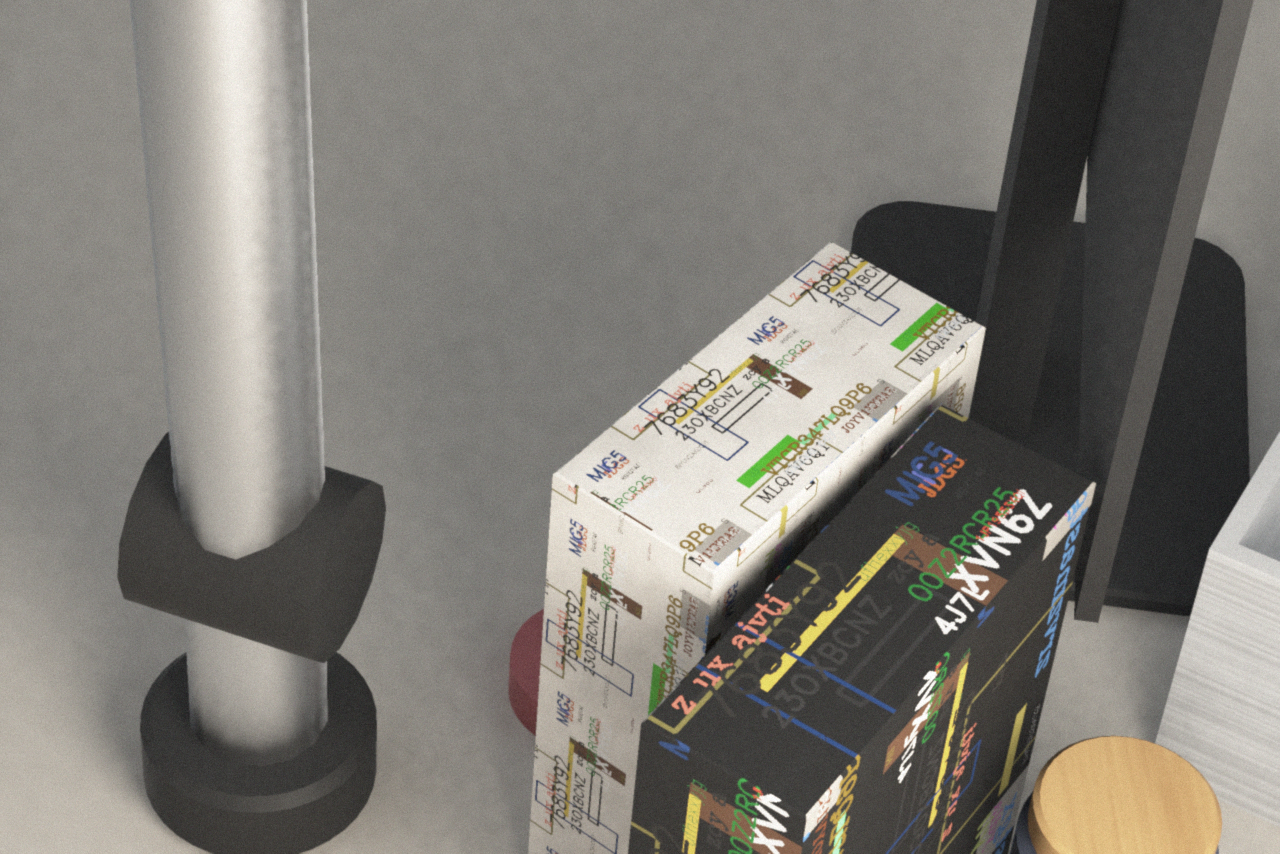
### Is the spot at pixel column 981, row 228 nearer to the point the photo was taken from than the monitor at column 1140, row 231? Reply YES or NO.
NO

### How far does the camera sit from the spot at pixel column 765, row 158? Use cm.
143

### Looking at this photo, what's the depth of the spot at pixel column 596, row 588? Use cm.
100

### dist the monitor at column 1140, row 231 to the spot at pixel column 981, row 228? Use cm.
39

### distance from the spot at pixel column 1035, row 767 to the spot at pixel column 596, row 588? Use cm.
25

### Looking from the camera, how much further away is the spot at pixel column 519, row 71 than the spot at pixel column 1035, row 767? Use cm.
27

### How far away does the spot at pixel column 781, row 311 sit from the point where this was shot? Use cm.
104

